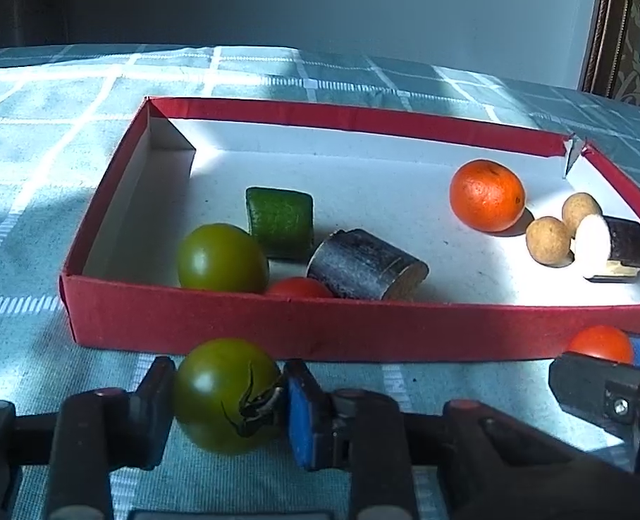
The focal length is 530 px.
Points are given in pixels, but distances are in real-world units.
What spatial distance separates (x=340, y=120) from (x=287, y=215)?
0.439ft

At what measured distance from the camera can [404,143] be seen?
34.5 centimetres

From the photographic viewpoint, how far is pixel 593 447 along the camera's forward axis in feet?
0.580

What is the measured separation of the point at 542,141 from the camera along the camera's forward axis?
0.362 m

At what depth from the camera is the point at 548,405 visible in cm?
19.1

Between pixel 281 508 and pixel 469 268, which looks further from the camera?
pixel 469 268

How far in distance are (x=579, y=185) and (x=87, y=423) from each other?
0.377 metres

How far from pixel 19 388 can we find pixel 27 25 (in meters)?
1.182

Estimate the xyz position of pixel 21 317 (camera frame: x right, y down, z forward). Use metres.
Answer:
(-0.118, 0.024, 0.185)

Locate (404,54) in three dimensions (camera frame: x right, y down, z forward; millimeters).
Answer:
(200, -451, 1100)

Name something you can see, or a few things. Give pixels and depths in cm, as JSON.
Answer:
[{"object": "red tray", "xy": [317, 335], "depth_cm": 18.1}, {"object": "green tomato", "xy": [225, 401], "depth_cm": 12.8}]

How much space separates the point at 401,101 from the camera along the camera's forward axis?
0.473 m

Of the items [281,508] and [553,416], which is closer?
[281,508]

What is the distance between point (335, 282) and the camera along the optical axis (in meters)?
0.197

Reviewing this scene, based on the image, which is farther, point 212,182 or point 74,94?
point 74,94

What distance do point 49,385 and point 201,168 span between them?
17.7 centimetres

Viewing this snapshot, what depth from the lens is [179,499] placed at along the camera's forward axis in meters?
0.137

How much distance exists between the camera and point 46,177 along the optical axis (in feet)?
0.906
